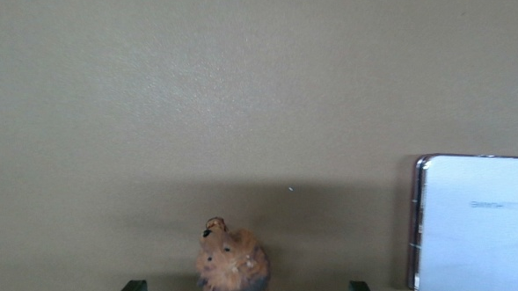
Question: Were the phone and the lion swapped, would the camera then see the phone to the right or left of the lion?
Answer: left

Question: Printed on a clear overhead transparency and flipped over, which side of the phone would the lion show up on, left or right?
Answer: right

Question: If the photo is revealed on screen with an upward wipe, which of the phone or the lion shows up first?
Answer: the lion

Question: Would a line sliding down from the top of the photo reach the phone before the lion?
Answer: yes

